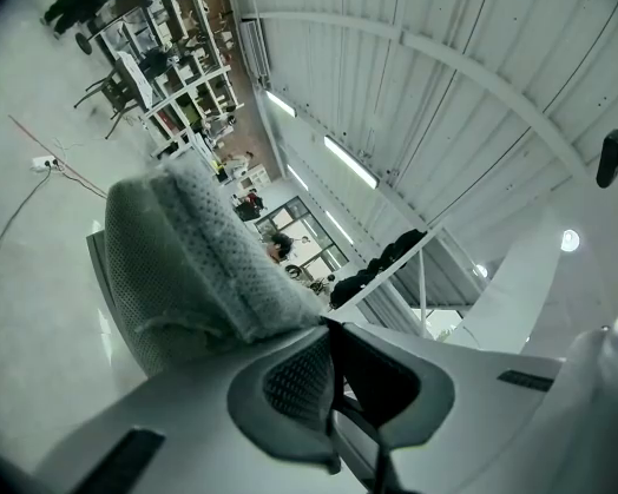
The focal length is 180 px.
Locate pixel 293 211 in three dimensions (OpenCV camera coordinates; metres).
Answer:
(-0.451, -0.986, 4.905)

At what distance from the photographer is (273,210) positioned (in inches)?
191.87

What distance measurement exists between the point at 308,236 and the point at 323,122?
2880 mm

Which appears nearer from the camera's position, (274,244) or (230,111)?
(274,244)

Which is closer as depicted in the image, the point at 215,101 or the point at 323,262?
the point at 215,101

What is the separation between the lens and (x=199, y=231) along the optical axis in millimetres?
83

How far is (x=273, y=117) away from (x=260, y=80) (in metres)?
1.002

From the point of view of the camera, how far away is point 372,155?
7.738 feet

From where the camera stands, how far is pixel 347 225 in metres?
4.349

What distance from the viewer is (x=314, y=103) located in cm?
258.4

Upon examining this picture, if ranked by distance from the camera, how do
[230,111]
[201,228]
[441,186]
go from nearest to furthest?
[201,228], [441,186], [230,111]

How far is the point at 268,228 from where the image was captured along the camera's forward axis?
16.113 feet

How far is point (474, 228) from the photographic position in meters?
1.529

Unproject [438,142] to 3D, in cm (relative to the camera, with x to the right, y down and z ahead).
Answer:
(129.8, -107.6, 136.2)

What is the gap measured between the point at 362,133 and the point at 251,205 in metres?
2.006

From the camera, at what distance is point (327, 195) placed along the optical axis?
4359mm

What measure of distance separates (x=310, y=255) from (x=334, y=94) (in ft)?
12.160

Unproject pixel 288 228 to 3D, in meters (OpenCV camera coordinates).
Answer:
(-0.572, -0.520, 4.891)

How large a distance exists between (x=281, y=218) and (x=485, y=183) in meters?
4.479

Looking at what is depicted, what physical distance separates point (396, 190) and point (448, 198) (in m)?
0.843

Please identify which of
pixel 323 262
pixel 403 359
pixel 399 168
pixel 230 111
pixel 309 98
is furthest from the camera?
pixel 323 262

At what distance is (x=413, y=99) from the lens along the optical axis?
126.7 centimetres

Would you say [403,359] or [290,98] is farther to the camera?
[290,98]
